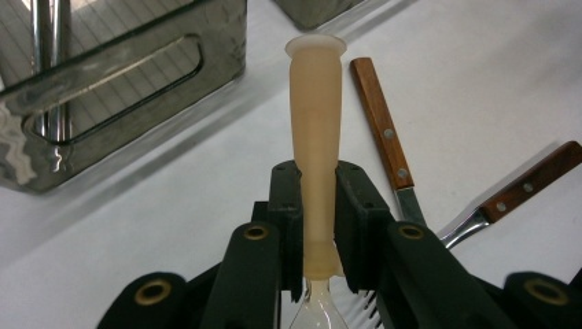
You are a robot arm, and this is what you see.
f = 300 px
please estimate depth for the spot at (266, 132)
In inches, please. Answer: Approximately 7.7 in
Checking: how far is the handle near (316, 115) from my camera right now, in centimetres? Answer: Approximately 8.6 cm
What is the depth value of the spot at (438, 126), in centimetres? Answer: Approximately 21.5 cm
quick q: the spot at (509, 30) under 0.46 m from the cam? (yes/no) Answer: Yes
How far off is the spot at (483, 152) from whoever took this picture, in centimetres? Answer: Approximately 21.3 cm
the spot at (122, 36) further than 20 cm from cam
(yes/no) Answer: No
